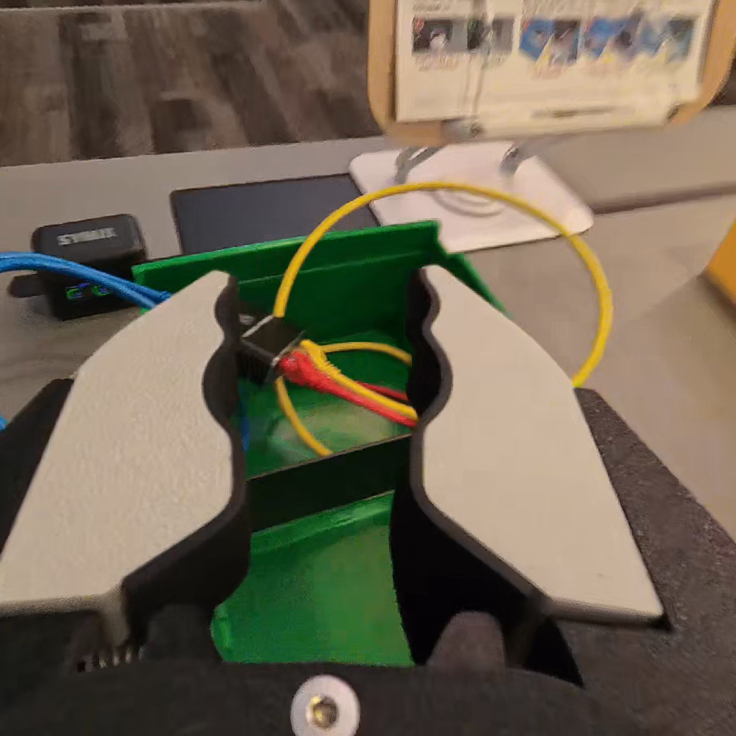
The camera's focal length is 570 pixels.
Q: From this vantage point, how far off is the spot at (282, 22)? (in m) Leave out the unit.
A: 2.42
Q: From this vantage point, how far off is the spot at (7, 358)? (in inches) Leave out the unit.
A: 15
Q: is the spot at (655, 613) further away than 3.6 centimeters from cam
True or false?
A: true
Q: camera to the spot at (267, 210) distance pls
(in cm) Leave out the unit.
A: 53
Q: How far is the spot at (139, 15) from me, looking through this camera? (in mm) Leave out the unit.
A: 2257
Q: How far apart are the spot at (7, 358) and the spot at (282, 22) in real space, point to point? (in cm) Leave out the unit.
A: 257
